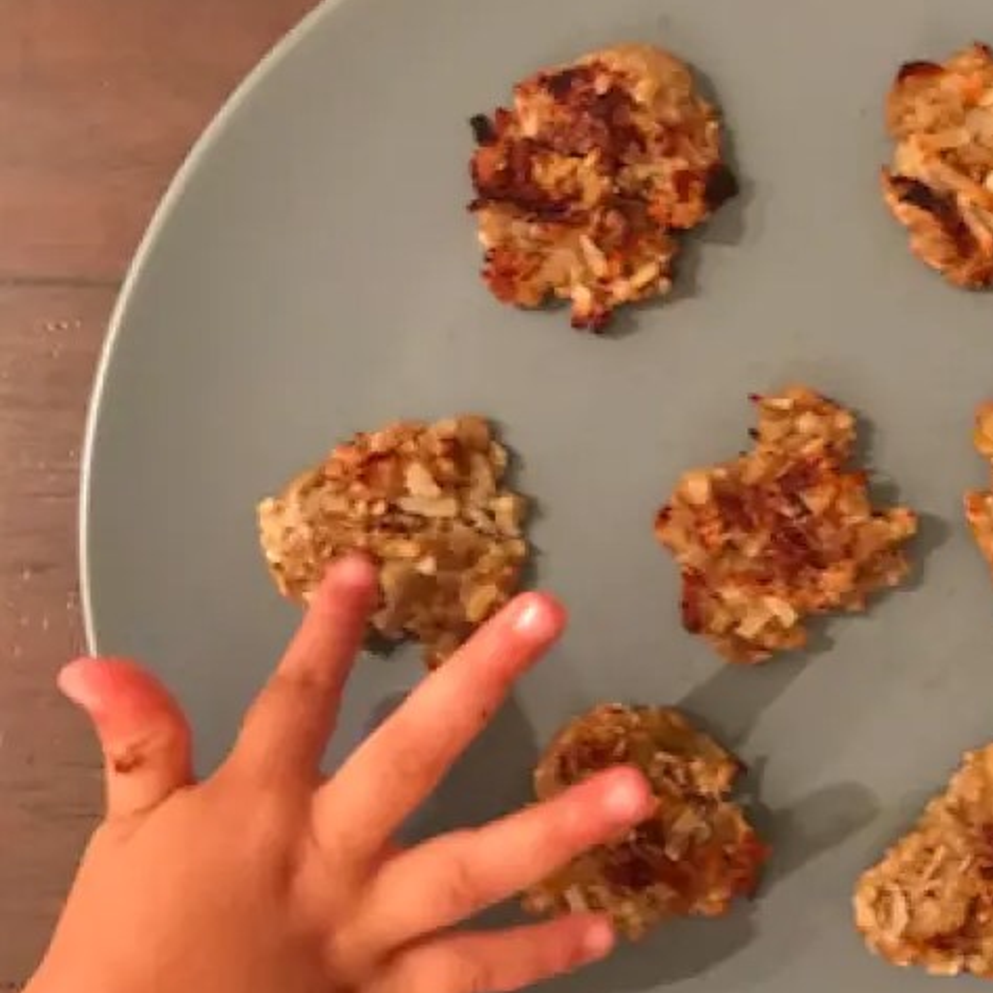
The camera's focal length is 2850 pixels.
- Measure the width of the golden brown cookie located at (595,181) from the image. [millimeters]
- Approx. 52 millimeters.
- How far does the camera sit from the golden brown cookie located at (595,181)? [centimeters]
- Approx. 50.0 centimeters.
